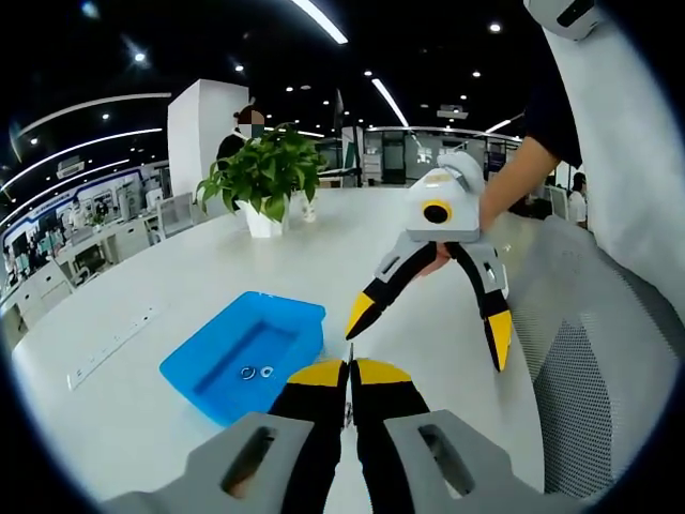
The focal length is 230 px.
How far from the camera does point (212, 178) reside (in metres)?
0.560

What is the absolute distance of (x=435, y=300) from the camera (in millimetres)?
331

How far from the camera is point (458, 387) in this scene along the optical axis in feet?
0.605

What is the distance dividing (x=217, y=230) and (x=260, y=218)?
1.019ft

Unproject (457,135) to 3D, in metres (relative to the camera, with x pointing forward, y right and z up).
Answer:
(4.816, 2.907, 3.221)

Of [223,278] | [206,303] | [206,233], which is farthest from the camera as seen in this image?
[206,233]

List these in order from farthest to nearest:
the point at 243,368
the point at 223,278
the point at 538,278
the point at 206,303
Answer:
the point at 223,278 → the point at 206,303 → the point at 538,278 → the point at 243,368

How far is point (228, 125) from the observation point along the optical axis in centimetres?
263.8

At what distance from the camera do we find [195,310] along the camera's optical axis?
323 millimetres

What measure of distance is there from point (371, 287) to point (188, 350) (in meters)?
0.214

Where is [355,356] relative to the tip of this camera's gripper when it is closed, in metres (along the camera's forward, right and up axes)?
(0.127, 0.006, -0.054)

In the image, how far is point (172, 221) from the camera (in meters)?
1.915

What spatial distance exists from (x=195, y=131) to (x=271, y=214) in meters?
2.943

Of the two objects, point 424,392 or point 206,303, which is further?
point 206,303

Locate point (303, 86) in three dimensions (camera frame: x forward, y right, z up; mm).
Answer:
(3306, -823, 3229)

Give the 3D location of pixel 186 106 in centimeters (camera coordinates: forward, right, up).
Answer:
(207.9, -231.3, 218.1)

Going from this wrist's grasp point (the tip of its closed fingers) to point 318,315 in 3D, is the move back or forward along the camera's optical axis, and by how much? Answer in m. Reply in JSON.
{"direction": "forward", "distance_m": 0.129}

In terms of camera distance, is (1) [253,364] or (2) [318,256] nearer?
(1) [253,364]

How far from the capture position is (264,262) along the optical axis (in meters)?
0.495

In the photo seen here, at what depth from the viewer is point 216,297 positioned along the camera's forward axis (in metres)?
0.364

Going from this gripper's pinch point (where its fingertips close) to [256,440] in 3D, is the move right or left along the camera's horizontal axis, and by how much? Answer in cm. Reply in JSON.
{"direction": "left", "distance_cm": 2.9}

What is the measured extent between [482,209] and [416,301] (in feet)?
0.556

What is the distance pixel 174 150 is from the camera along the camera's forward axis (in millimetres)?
2427

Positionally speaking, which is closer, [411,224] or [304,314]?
[411,224]

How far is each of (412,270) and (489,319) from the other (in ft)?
0.336

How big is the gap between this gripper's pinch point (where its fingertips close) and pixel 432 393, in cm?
13.1

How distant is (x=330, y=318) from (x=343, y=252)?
0.240 m
